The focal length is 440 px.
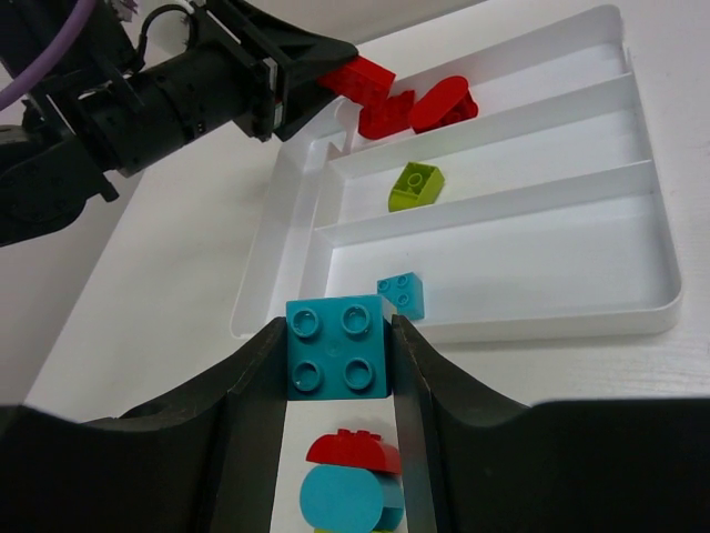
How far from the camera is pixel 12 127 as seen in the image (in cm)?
27.3

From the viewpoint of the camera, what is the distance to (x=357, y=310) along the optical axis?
5.30 inches

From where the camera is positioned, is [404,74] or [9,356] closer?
[404,74]

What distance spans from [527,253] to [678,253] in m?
0.097

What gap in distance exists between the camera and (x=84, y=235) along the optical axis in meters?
0.738

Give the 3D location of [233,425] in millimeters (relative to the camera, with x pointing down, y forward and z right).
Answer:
(27, 77, -22)

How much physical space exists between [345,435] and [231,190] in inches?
15.21

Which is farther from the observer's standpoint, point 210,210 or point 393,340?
point 210,210

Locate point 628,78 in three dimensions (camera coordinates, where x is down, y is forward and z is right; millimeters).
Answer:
(-136, 308, 193)

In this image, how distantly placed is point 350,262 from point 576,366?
8.07 inches

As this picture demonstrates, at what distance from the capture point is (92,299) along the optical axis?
2.106 feet

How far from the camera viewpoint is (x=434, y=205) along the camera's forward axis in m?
0.345

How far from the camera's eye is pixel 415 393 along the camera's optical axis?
8.4cm

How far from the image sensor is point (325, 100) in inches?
14.94

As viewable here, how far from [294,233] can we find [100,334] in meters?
0.328

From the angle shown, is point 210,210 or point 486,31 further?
point 210,210

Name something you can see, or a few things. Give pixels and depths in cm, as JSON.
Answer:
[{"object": "small teal brick", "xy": [399, 291], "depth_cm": 33.4}, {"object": "tray", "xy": [533, 324], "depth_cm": 27.1}, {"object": "lime brick", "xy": [416, 185], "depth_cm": 37.4}]

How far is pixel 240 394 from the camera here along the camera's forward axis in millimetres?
83
